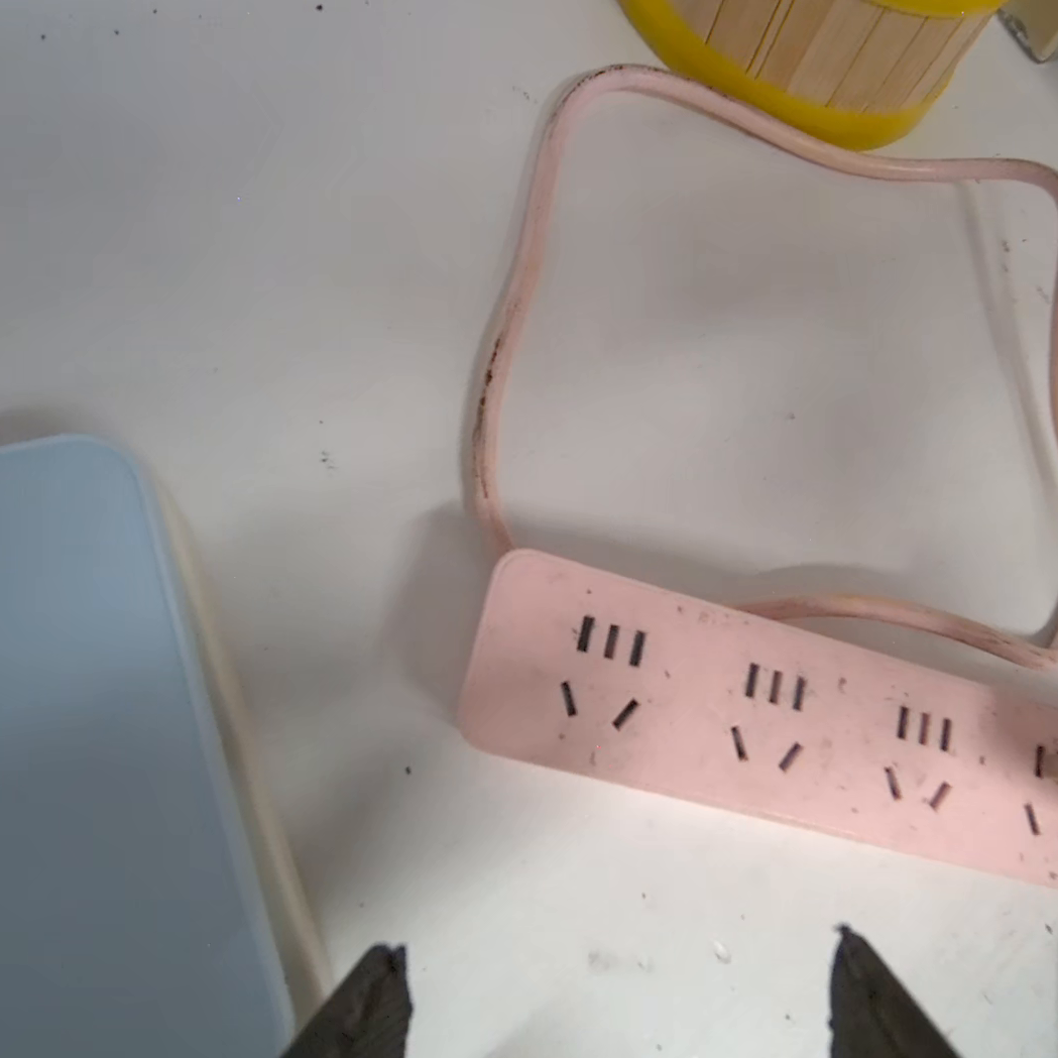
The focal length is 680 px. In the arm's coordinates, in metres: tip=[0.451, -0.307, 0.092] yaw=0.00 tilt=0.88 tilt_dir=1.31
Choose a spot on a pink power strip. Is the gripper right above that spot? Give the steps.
Pink power strip: pixel (774, 719)
Going straight down, the gripper lands at: (515, 930)
Gap right in the picture: about 0.055 m
Gap up in the picture: about 0.044 m
Picture right, in the arm's axes = (cos(yaw), sin(yaw)) = (cos(0.00), sin(0.00)) = (1.000, 0.000)
Picture up, in the arm's axes = (-sin(yaw), cos(yaw)) = (0.000, 1.000)
Move = gap right * picture right + gap up * picture up = 0.055 * (1.000, 0.000) + 0.044 * (0.000, 1.000) = (0.055, 0.044) m
Goal = tip + move = (0.451, -0.307) + (0.055, 0.044) = (0.506, -0.263) m
Length of the move = sqrt(0.055^2 + 0.044^2) = 0.070 m
Lined up (within 0.02 m)? 0.070 >= 0.02, so no
